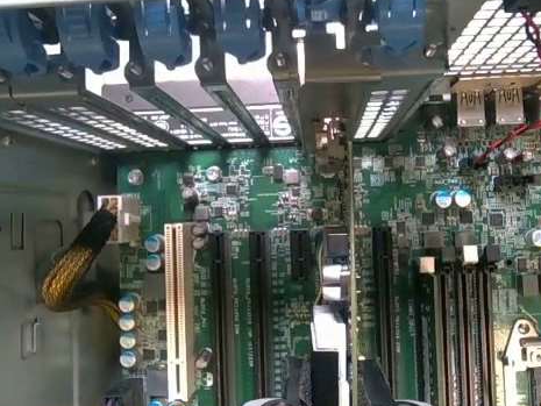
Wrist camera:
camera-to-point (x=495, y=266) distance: 20.6 centimeters
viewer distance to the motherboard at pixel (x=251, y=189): 23.7 centimeters
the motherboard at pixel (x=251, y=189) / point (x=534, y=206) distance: 14.2 centimeters
